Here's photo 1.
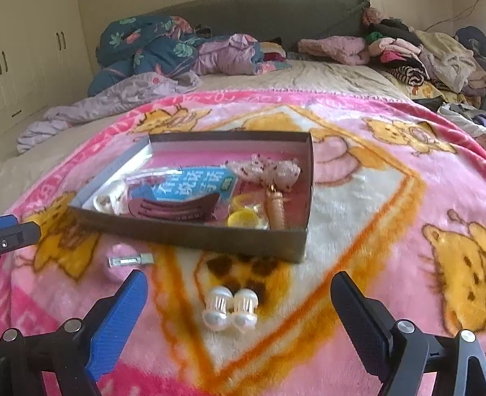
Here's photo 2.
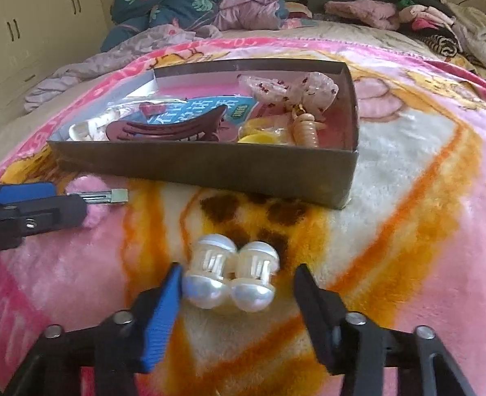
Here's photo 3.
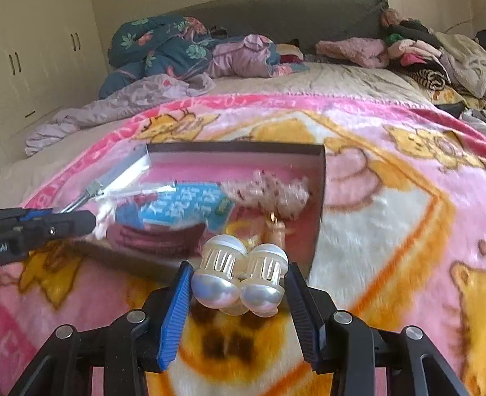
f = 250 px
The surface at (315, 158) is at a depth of thirty-three centimetres.
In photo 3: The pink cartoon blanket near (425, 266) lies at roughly eighteen centimetres from the camera.
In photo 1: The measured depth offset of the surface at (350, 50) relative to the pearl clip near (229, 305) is one hundred thirteen centimetres.
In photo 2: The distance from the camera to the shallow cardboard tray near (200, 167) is sixteen centimetres.
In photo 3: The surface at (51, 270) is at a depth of twenty-three centimetres.
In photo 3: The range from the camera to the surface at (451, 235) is twenty centimetres.
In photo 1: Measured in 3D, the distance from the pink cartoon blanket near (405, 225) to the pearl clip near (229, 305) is twenty-one centimetres.
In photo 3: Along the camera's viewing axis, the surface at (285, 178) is thirty-three centimetres out.
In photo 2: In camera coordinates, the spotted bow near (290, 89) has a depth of twenty centimetres.
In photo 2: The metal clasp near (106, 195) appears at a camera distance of sixteen centimetres.
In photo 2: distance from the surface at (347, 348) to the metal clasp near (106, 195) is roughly seventeen centimetres
